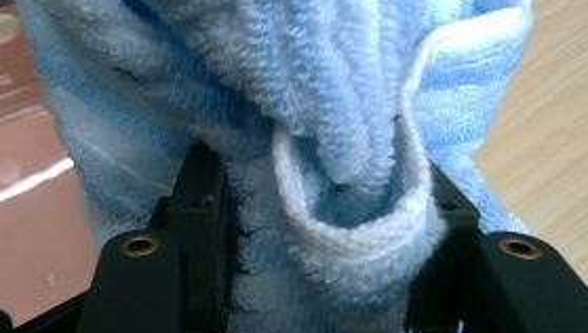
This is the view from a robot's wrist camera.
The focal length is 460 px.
Query: Looking at this photo, what's the depth of the towel at pixel (321, 197)?
Result: 0.081 m
Query: I need the depth offset of the point at (7, 262) relative to the point at (412, 34), please.
Result: 0.175 m
Query: Now find how far the towel at pixel (321, 197) is from the point at (13, 144).
Result: 0.270 m
Query: Which one is more distant from the lens: the point at (13, 144) or the point at (201, 218)?
Result: the point at (13, 144)
Query: Find the real distance, not the image one, between the point at (7, 262) and the point at (340, 34).
Result: 0.269 m
Query: Please compute the straight-line distance between the point at (412, 34) and the point at (201, 218).
Result: 0.050 m
